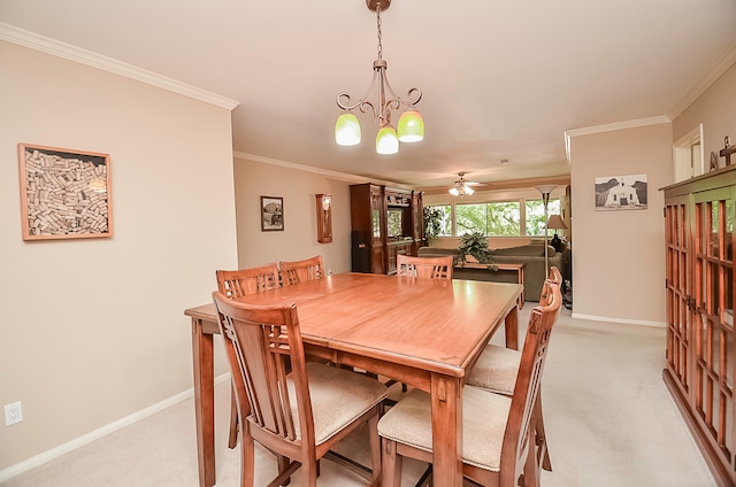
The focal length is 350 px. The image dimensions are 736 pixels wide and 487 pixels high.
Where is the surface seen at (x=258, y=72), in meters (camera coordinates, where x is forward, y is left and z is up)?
(2.39, 0.75, 1.17)

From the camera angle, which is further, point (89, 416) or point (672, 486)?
point (89, 416)

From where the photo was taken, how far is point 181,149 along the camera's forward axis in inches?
101

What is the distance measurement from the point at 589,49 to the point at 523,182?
6.78 meters

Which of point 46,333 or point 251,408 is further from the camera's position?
point 46,333

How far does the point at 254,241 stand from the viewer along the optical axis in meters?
5.18

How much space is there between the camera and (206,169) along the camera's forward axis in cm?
274

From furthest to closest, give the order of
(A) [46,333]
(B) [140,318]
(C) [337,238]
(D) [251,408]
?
(C) [337,238], (B) [140,318], (A) [46,333], (D) [251,408]

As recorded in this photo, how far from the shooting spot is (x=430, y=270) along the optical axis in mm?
2609

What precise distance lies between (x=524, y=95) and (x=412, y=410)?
2.75 m

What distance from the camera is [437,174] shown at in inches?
283

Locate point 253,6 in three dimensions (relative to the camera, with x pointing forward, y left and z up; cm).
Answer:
(167, 55, 114)

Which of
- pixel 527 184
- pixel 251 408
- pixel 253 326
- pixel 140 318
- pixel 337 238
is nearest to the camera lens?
pixel 253 326

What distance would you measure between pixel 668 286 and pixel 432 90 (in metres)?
2.23

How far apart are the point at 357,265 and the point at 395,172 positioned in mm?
2036

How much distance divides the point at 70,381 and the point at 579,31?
351 centimetres

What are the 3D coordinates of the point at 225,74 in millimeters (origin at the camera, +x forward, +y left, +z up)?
(2400, 975, 1164)

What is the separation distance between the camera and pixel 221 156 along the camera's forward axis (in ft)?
9.33

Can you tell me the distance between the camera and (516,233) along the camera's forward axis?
8875 millimetres

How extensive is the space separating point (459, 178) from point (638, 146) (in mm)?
4049

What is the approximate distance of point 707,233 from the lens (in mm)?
1726

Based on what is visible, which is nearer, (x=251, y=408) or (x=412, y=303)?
(x=251, y=408)

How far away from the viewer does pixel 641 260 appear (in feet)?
12.6
